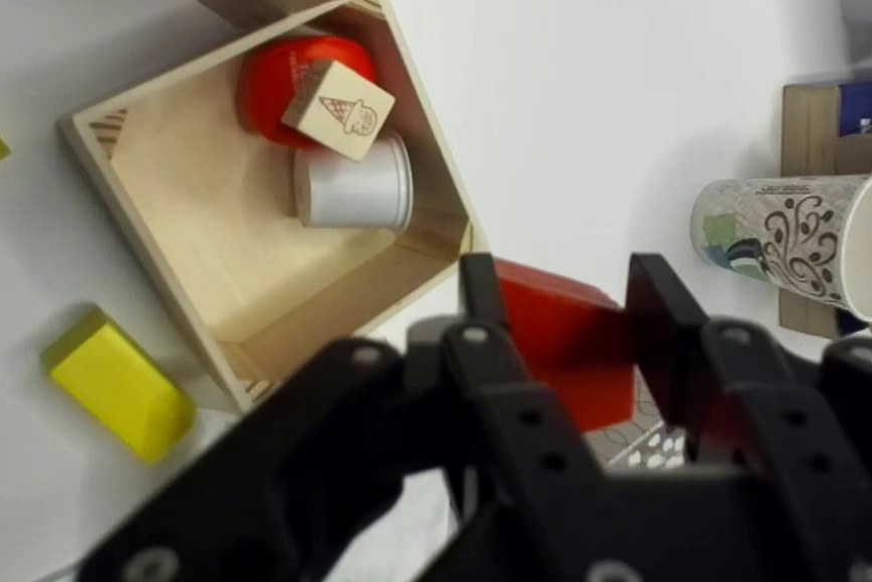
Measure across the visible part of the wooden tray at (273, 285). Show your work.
Real size ≈ 13.7 cm
Edge pixels: (146, 268), (427, 104)
Size in the image = √((427 - 146)² + (268 - 104)²) = 325 px
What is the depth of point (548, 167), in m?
0.45
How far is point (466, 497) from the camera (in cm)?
10.9
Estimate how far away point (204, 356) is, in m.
0.30
